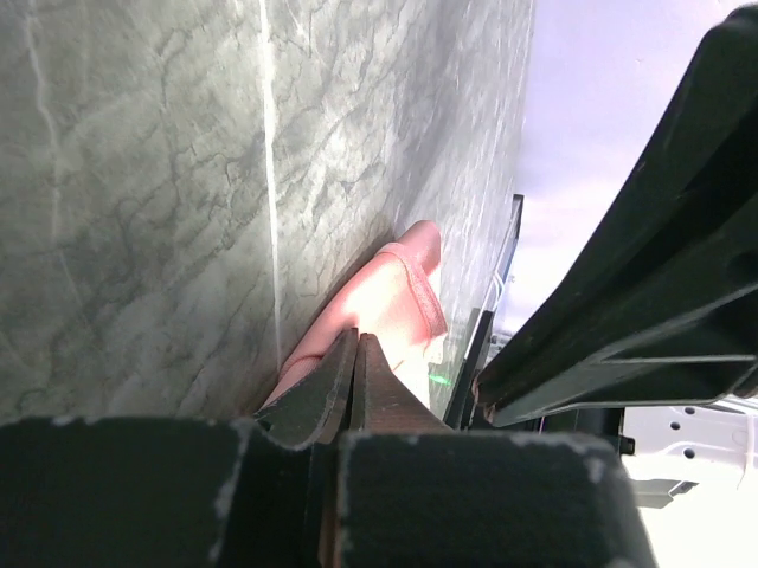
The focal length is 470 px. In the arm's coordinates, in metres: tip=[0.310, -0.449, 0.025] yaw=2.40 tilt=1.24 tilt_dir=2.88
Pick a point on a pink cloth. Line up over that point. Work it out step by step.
Pink cloth: pixel (387, 301)
Going straight down, the gripper lands at: (335, 336)
Error right in the image: about 0.018 m
Error up in the image: about 0.007 m
Image right, in the arm's axes = (cos(yaw), sin(yaw)) = (cos(2.40), sin(2.40)) = (-0.737, 0.675)
Image up, in the arm's axes = (-sin(yaw), cos(yaw)) = (-0.675, -0.737)
Move = error right * image right + error up * image up = 0.018 * (-0.737, 0.675) + 0.007 * (-0.675, -0.737) = (-0.018, 0.007) m
New position = tip + move = (0.310, -0.449) + (-0.018, 0.007) = (0.292, -0.442) m
Length of the move = sqrt((-0.018)^2 + 0.007^2) = 0.019 m
Lined up before the move (within 0.02 m)? 0.019 < 0.02, so yes
